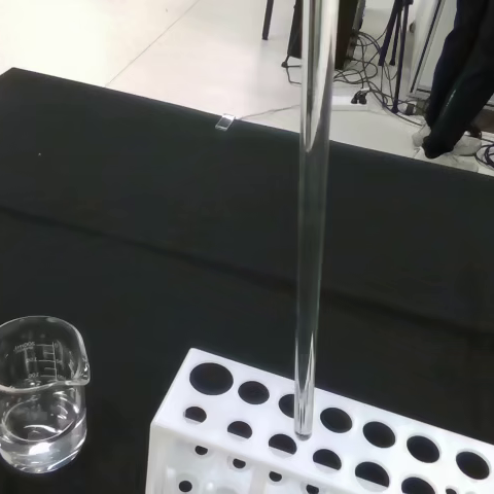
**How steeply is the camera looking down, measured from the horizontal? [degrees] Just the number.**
38

